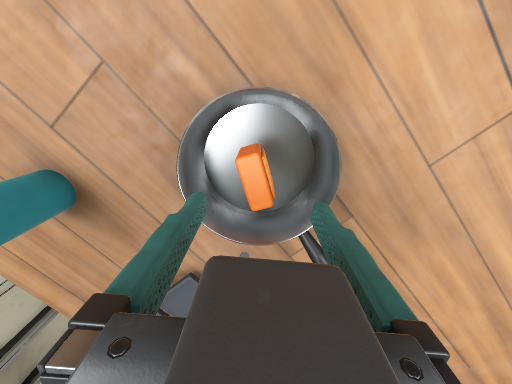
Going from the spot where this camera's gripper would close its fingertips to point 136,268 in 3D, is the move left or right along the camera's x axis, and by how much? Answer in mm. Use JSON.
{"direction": "left", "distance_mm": 50}

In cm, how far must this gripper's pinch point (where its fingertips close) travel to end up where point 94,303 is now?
11.6

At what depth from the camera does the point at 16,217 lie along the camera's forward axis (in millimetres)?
248

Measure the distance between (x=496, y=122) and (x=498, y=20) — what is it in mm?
115

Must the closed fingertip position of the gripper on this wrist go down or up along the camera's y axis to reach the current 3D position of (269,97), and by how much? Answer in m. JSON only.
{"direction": "up", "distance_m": 0.114}

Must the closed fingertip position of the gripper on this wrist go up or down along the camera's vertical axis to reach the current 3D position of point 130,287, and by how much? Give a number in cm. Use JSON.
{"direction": "down", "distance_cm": 2.2}

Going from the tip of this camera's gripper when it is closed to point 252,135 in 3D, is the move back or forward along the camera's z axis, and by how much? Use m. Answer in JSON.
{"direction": "forward", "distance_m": 0.119}

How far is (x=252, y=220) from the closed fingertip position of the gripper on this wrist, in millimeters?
145

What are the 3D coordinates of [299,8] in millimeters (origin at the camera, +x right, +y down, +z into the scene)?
(48, -202, 240)

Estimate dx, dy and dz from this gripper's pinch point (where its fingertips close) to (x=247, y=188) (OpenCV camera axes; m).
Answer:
(-0.010, -0.015, 0.020)

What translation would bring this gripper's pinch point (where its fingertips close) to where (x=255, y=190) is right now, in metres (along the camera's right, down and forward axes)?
(-0.003, -0.013, 0.021)

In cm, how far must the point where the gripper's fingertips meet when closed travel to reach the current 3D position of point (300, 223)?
12.4

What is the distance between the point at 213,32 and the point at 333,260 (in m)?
0.272

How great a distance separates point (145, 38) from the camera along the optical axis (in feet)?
0.831

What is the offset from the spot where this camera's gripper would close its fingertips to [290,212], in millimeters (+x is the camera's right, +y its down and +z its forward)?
(45, 17, 136)

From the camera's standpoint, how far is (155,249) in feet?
0.320

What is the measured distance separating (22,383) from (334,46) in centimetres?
100.3

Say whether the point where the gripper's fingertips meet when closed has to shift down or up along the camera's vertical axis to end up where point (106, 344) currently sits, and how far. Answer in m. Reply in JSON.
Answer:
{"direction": "down", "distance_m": 0.023}

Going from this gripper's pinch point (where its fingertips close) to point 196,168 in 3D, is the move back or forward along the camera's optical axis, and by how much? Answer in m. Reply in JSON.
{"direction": "forward", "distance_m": 0.112}

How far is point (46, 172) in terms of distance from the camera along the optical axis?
306mm
